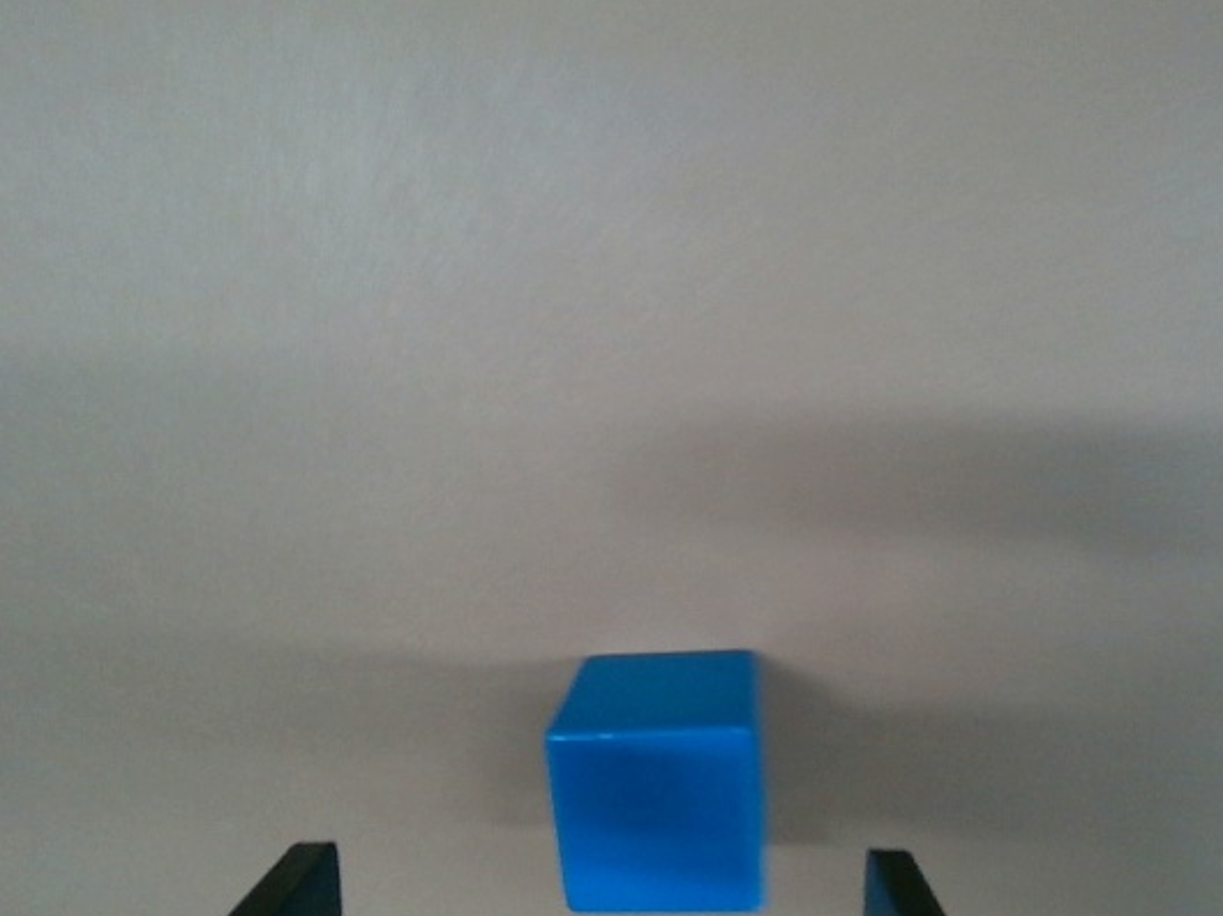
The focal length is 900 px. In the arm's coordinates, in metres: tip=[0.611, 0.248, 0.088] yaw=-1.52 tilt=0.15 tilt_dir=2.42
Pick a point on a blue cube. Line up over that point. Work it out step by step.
Blue cube: pixel (656, 778)
Going straight down, the gripper lands at: (642, 758)
Error right in the picture ≈ 0.003 m
Error up in the picture ≈ -0.005 m
Picture right, in the arm's axes = (cos(yaw), sin(yaw)) = (cos(-1.52), sin(-1.52)) = (0.051, -0.999)
Picture up, in the arm's axes = (-sin(yaw), cos(yaw)) = (0.999, 0.051)
Move = error right × picture right + error up × picture up = 0.003 × (0.051, -0.999) + (-0.005) × (0.999, 0.051) = (-0.005, -0.003) m
Target = tip + move = (0.611, 0.248) + (-0.005, -0.003) = (0.606, 0.245) m
Length of the move = √((-0.005)² + (-0.003)²) = 0.006 m
Lined up to begin with (within 0.02 m)? 0.006 < 0.02, so yes
